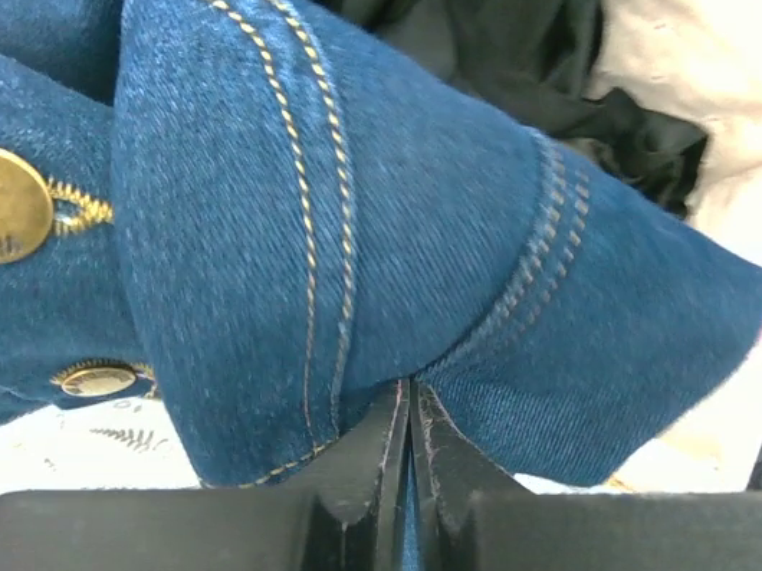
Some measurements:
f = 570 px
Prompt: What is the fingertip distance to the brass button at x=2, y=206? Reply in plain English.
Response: The gap between the jaw tips and the brass button at x=2, y=206 is about 9.6cm.

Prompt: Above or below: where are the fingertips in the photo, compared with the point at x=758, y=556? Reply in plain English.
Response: The fingertips appear above the point at x=758, y=556 in the photo.

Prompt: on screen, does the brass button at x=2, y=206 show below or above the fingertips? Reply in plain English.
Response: The brass button at x=2, y=206 appears above the fingertips in the photo.

